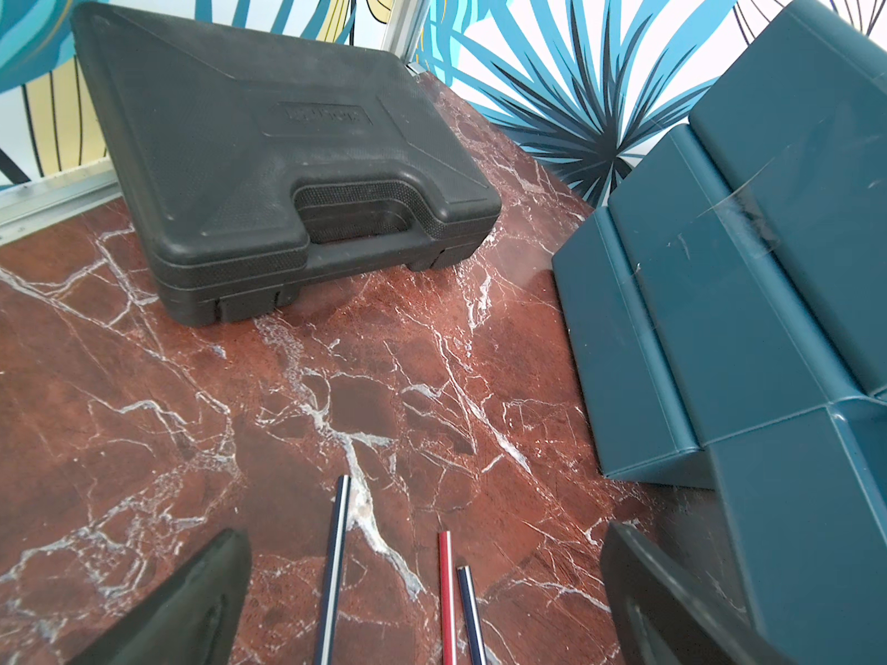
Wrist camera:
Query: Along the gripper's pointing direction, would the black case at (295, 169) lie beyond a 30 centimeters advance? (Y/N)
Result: N
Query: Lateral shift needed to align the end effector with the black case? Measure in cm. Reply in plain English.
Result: In the left-right direction, the black case is displaced from the claw by 7.5 centimeters to the left.
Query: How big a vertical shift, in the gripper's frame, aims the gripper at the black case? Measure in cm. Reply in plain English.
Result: Viewed through the wrist-mounted camera, the black case is displaced vertically from the gripper's boresight by 6.9 centimeters up.
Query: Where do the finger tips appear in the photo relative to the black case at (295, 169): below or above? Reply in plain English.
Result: The finger tips appear below the black case at (295, 169) in the photo.
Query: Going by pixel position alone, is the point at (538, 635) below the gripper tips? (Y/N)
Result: Y.
